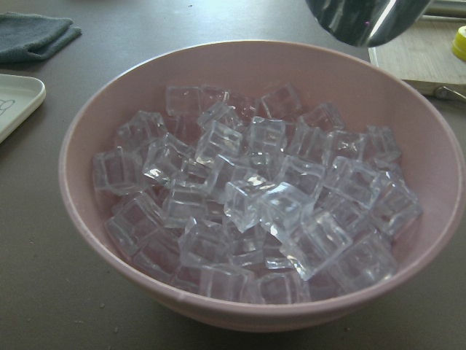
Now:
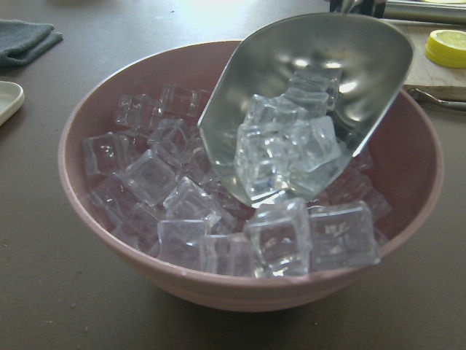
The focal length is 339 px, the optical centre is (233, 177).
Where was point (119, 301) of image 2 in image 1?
[148, 302]
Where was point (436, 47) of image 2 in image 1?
[464, 43]
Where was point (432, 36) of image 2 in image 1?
[460, 32]
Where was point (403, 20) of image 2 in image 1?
[428, 15]
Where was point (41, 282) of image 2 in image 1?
[69, 281]
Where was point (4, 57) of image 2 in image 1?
[24, 52]
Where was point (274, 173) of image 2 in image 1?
moved
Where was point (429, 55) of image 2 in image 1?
[457, 51]
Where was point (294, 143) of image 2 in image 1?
moved
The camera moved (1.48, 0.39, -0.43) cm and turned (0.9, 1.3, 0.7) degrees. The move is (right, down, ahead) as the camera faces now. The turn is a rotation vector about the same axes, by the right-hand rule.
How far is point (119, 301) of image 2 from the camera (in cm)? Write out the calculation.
Same point in image 1: (148, 302)
Lens distortion: small
Corrected for the turn = (148, 302) rotated by (-0.9, -1.3, -0.7) degrees = (141, 310)
Parallax in x = 141 - 119 = 22 px
Pixels from centre = 141 - 233 = -92 px
Depth = (focal length * move right - pixels from centre * move ahead) / parallax = (339 * 1.48 - (-92) * (-0.43)) / 22 = (501.72 - 39.56) / 22 = 462.16 / 22 = 21.0 cm
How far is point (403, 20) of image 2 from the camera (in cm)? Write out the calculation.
Same point in image 1: (428, 15)
Lens distortion: small
Corrected for the turn = (428, 15) rotated by (-0.9, -1.3, -0.7) degrees = (415, 21)
Parallax in x = 415 - 403 = 12 px
Pixels from centre = 415 - 233 = 182 px
Depth = (focal length * move right - pixels from centre * move ahead) / parallax = (339 * 1.48 - 182 * (-0.43)) / 12 = (501.72 - (-78.26)) / 12 = 579.98 / 12 = 48.3 cm
